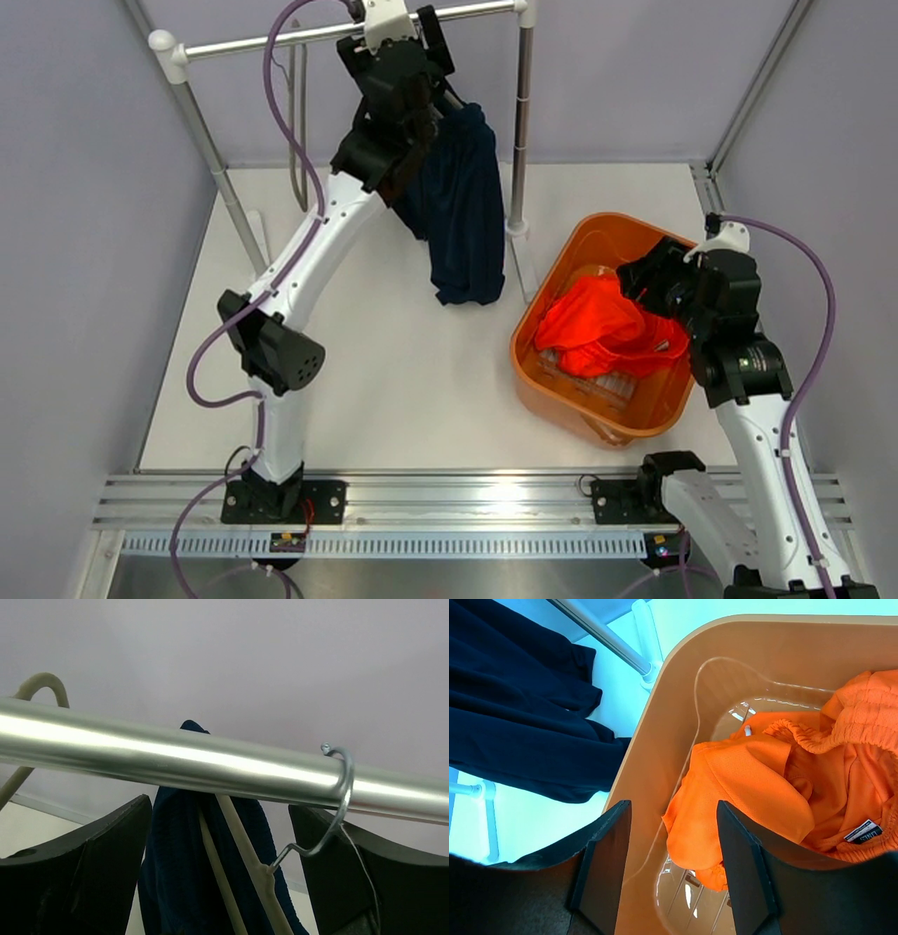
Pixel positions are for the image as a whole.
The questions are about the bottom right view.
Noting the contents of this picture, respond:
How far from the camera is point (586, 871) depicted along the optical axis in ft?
0.252

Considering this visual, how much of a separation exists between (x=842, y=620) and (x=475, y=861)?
2.693 ft

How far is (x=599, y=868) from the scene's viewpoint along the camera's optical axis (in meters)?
0.089

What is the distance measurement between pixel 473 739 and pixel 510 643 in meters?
0.280

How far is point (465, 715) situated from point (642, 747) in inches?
6.53

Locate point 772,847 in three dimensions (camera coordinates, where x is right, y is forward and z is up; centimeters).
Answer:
(2.8, 8.1, -2.3)

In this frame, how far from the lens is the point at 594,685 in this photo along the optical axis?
1.934 feet

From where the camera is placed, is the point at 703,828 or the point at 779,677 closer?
the point at 703,828

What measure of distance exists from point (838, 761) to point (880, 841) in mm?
89

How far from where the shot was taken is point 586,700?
0.544 metres

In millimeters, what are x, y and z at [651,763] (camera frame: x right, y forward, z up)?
(-29, 319, 7)

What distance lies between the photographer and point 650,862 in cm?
37.2

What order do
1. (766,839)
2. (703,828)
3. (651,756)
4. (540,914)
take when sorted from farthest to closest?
(651,756)
(703,828)
(766,839)
(540,914)

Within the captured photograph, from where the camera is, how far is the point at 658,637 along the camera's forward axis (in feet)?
1.746

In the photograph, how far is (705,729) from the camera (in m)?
0.384

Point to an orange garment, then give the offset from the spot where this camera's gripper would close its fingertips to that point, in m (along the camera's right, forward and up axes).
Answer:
[758, 781], offset (0.080, 0.113, 0.009)

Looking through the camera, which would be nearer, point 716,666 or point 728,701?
point 716,666

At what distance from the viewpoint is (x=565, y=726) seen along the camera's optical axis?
1.237 feet
